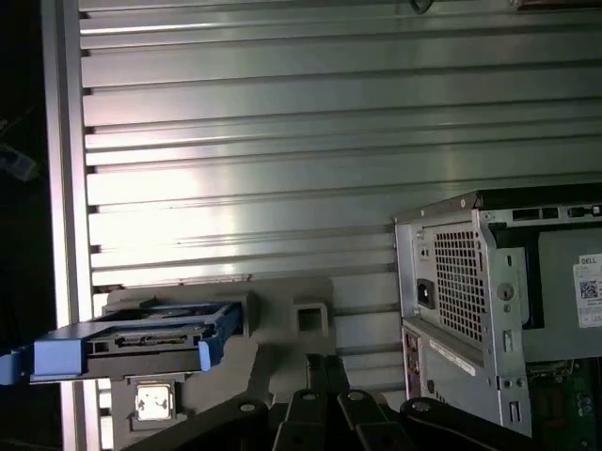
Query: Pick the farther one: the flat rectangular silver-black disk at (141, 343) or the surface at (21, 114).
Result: surface at (21, 114)
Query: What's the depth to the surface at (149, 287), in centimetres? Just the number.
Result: 36.3
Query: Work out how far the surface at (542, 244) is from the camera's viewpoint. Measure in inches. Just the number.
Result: 8.6
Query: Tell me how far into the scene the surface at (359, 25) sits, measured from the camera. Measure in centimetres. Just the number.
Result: 38.2
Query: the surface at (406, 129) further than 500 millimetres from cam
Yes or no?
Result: no
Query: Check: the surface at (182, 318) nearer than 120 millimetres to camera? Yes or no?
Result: no
